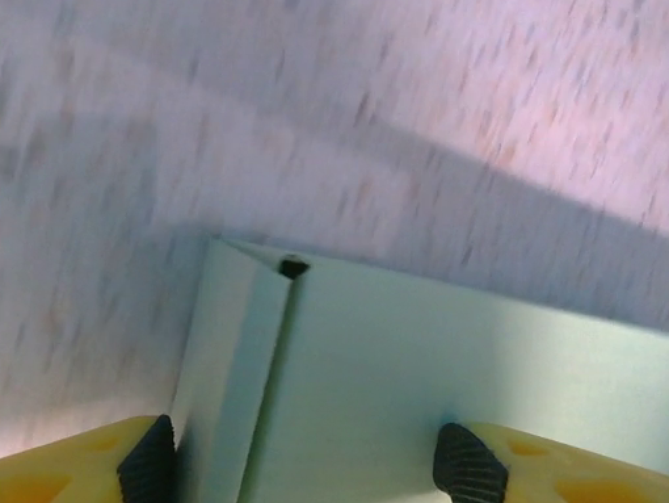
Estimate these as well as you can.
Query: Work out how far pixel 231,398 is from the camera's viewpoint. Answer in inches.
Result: 3.0 in
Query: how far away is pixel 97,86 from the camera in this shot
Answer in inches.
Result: 3.7 in
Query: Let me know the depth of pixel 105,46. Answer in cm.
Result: 9.4 cm
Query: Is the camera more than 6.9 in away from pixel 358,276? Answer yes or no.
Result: no
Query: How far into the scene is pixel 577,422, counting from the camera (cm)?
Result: 11.2 cm
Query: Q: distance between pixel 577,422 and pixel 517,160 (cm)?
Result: 6.9 cm
